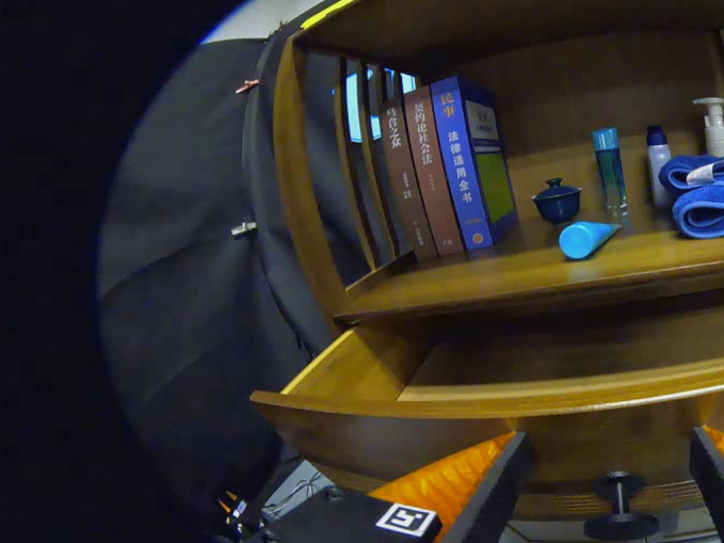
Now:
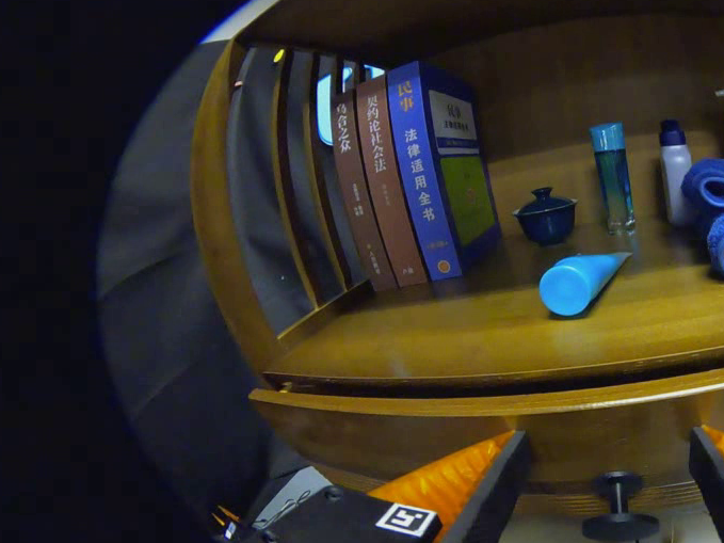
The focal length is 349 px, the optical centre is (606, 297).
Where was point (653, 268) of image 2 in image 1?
[639, 234]
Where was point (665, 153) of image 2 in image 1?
[651, 151]
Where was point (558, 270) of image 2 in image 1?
[570, 228]
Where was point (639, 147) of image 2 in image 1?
[630, 147]
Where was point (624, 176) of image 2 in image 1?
[618, 170]
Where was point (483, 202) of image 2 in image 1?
[504, 189]
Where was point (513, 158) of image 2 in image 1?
[528, 155]
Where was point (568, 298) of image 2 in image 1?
[578, 246]
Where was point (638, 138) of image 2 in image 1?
[630, 139]
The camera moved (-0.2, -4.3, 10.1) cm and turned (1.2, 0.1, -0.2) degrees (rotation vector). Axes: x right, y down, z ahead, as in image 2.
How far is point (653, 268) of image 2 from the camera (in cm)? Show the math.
In image 1: (639, 234)
Lens distortion: too large to triangulate
Estimated depth ≈ 25.4 cm
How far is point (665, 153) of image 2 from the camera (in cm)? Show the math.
In image 1: (651, 151)
Lens distortion: too large to triangulate
Estimated depth ≈ 33.8 cm
